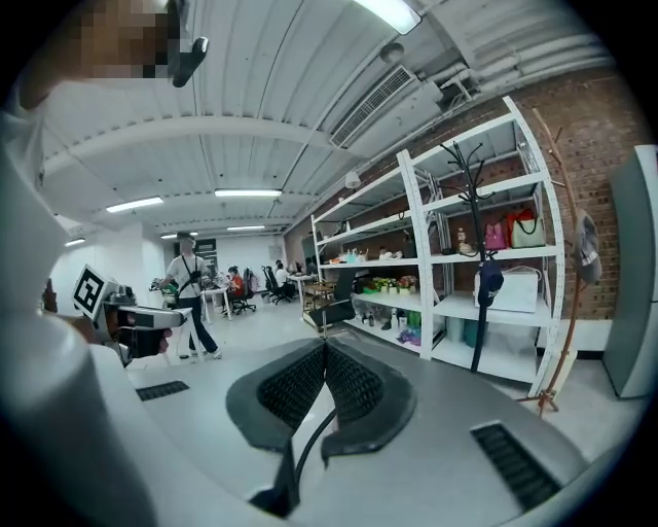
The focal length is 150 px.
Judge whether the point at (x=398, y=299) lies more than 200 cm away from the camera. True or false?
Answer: false
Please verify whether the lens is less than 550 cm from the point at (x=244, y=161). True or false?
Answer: true
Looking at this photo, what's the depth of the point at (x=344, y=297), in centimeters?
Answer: 189.0 cm
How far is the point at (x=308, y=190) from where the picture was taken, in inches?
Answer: 152.3 in
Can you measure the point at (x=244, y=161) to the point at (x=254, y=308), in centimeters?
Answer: 375.7 cm
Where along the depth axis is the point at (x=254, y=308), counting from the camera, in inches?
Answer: 166.4 in
